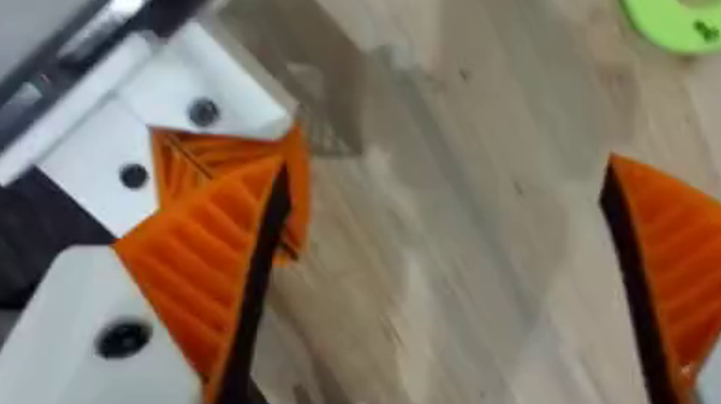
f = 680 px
Camera-wise, the surface at (364,133) or the surface at (15,246), which is closer?

surface at (364,133)

Is the camera closer to the surface at (399,378) than to the surface at (518,194)?

No

Calculate the distance from the surface at (364,133) to the surface at (518,194). Answer in m. Digits only.

0.108

Depth of the surface at (421,133) from the viewer, in m? Digits only.

0.430

How far does the camera sit from the surface at (336,30), in m? Digits only.

0.411

Quick one: depth of the surface at (692,324), in m? Digits only.

0.123

